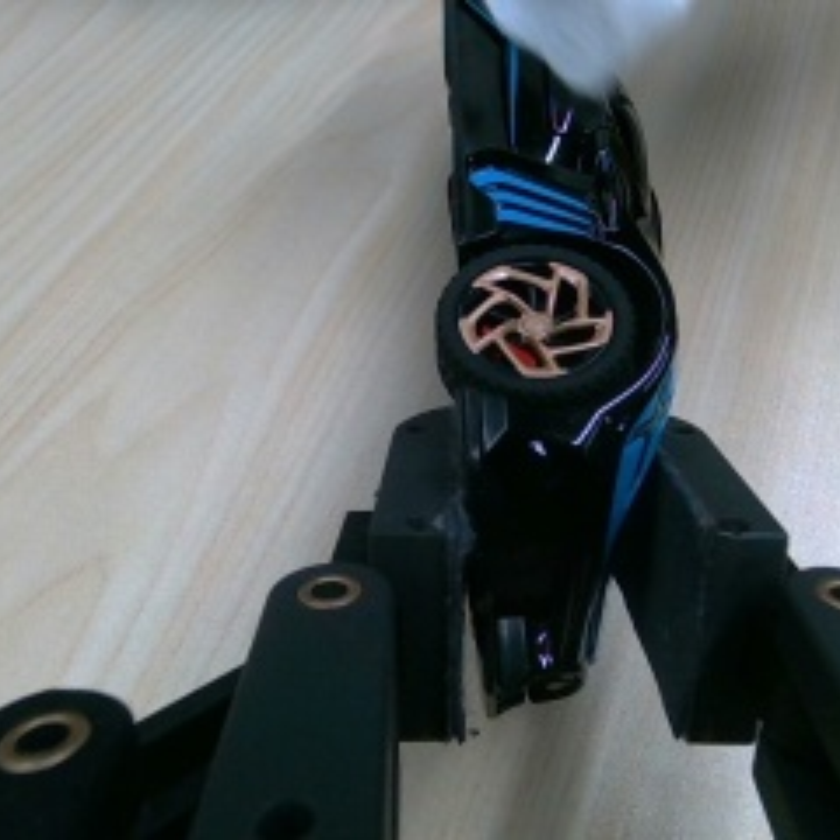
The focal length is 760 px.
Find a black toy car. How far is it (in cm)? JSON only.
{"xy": [554, 320], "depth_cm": 8.7}
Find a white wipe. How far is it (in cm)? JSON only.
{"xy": [586, 36], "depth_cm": 10.0}
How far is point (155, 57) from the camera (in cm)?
22.8
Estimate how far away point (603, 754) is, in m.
0.119
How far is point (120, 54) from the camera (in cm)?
22.9
